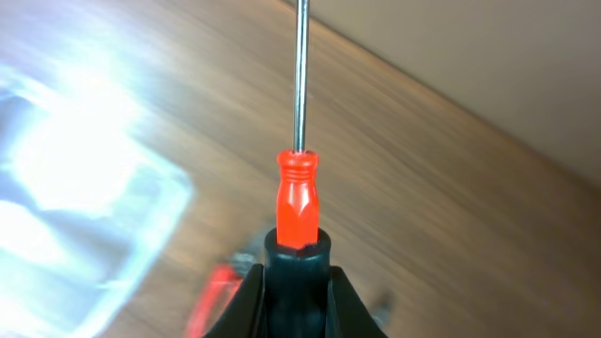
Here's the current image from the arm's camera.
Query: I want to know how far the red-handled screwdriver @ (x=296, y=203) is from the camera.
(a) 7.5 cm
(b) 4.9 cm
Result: a
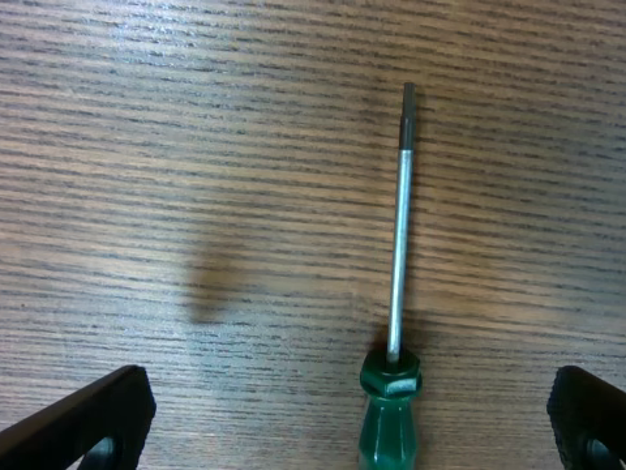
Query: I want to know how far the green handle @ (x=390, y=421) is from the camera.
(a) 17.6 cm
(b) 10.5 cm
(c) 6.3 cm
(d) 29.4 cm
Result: b
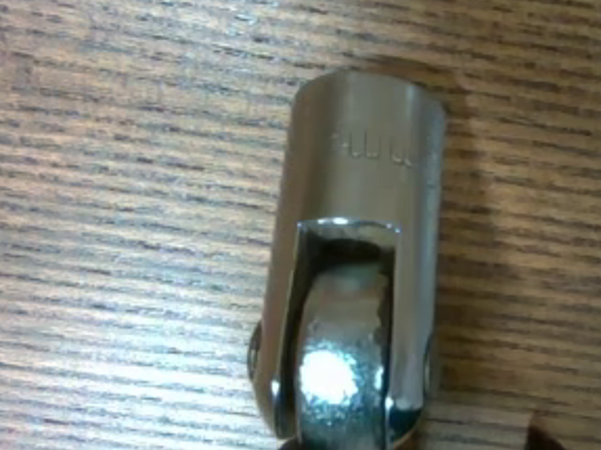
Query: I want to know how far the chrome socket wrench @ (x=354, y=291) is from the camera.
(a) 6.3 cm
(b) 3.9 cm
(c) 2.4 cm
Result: a
